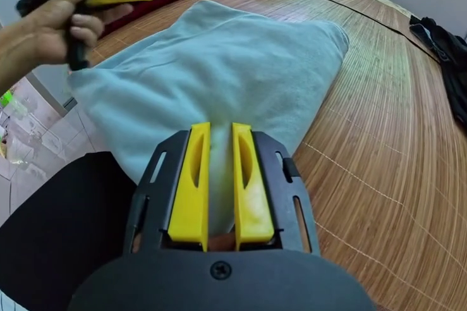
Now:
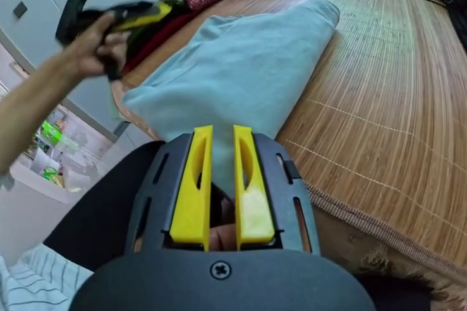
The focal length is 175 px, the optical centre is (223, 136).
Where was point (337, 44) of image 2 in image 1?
[340, 79]
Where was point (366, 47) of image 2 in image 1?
[368, 91]
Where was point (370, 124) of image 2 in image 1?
[366, 186]
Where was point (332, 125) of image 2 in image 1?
[329, 182]
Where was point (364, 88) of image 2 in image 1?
[364, 142]
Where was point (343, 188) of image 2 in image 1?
[331, 257]
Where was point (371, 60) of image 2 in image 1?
[372, 108]
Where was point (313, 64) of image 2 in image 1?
[319, 102]
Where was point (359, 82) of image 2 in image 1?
[360, 132]
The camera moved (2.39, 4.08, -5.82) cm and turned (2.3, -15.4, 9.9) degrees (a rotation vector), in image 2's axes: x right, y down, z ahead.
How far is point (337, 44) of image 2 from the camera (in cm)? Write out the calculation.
Match in image 1: (340, 79)
Lens distortion: too large to triangulate
Depth ≈ 23.5 cm
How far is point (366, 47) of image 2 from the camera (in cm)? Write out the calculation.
Match in image 1: (368, 91)
Lens distortion: too large to triangulate
Depth ≈ 20.7 cm
